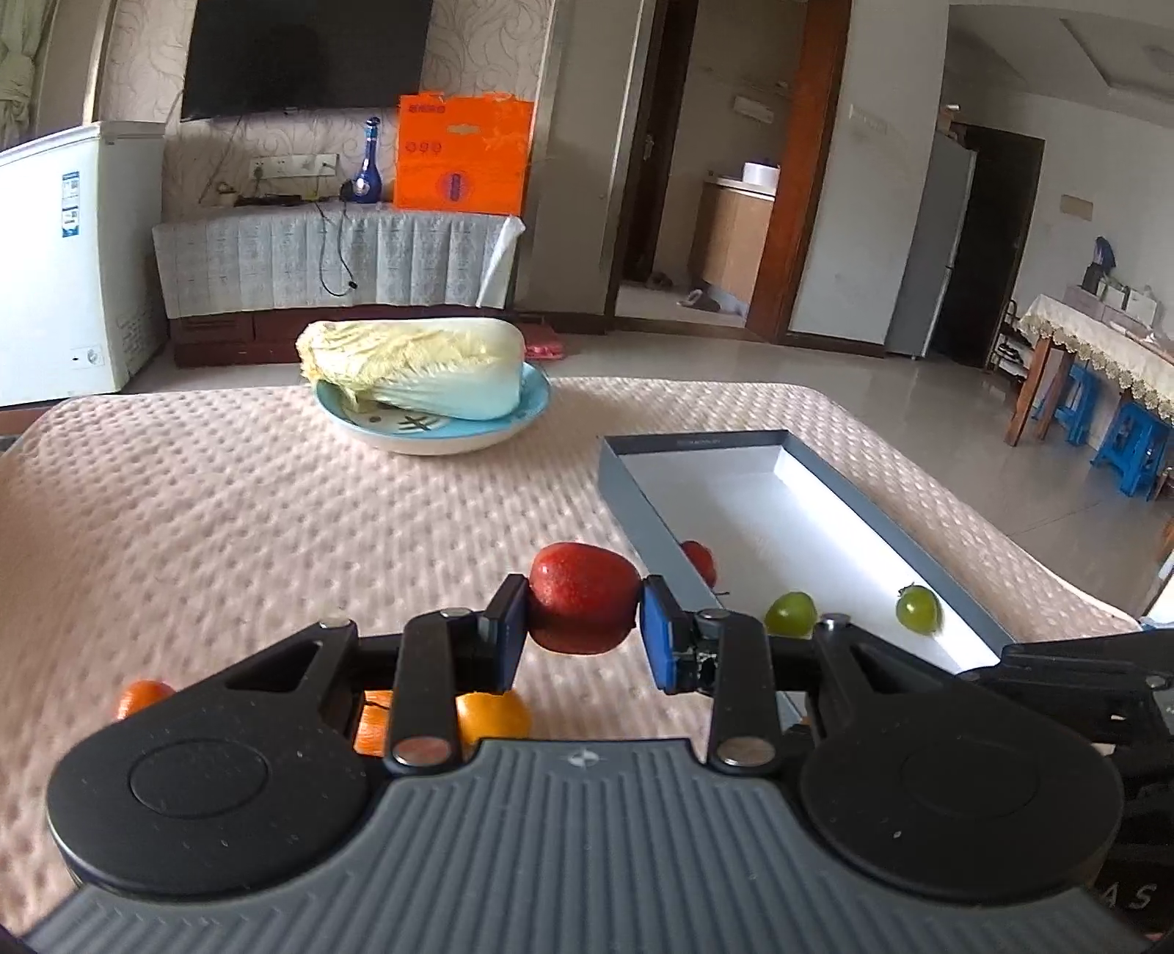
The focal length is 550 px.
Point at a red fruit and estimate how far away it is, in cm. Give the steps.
Position in the image: (585, 591)
Endpoints: (583, 654), (586, 545)
Span in the image = √((586 - 583)² + (654 - 545)²) = 109 px
True span ≈ 3.0 cm
Distance = focal length × true span / span in the image = 550 × 3.0 / 109 = 15.1 cm
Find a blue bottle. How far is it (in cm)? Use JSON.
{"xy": [368, 187], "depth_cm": 161.1}
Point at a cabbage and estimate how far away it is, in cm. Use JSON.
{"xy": [438, 365], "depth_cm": 41.4}
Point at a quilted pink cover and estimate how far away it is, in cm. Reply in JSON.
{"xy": [173, 534], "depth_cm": 27.8}
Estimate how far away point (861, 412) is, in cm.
213.1
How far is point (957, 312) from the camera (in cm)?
323.0
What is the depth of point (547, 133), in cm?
181.3
